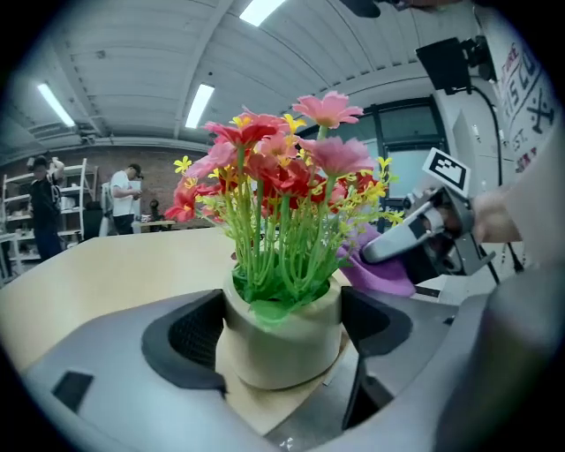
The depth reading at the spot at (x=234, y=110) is 7.0 feet.
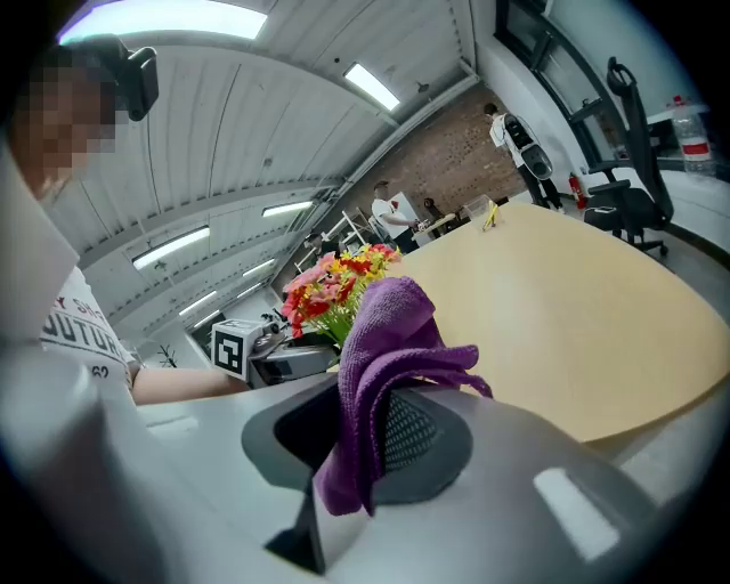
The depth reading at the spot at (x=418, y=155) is 9.8 feet.
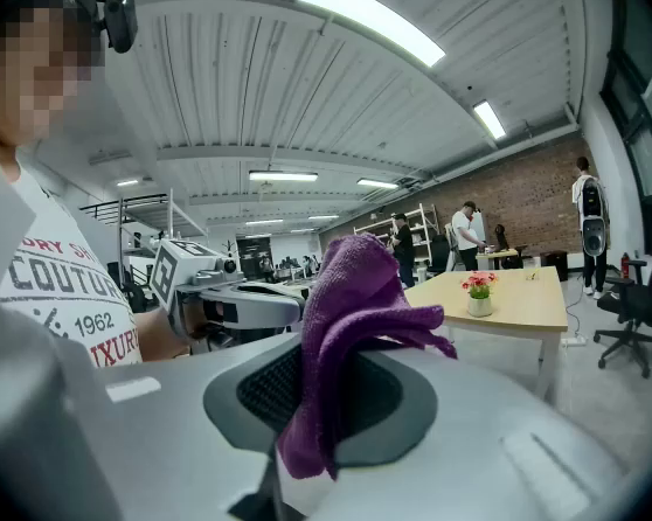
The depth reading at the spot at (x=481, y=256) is 6.8 feet.
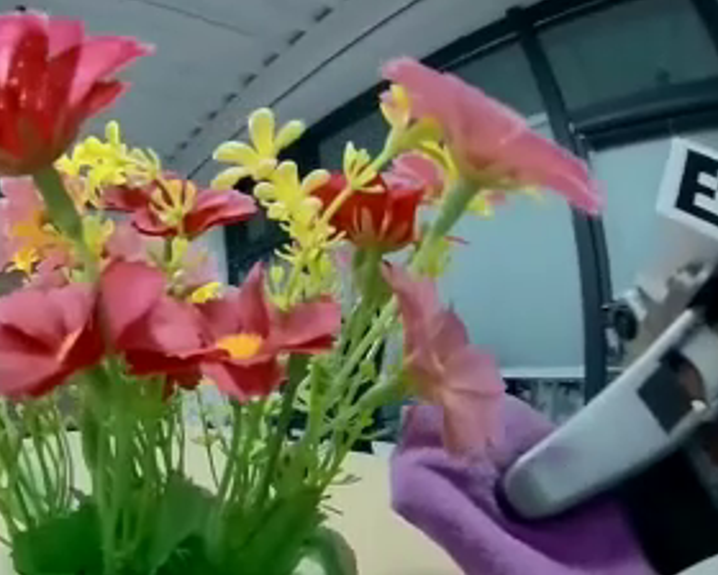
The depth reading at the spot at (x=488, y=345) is 7.3 feet.
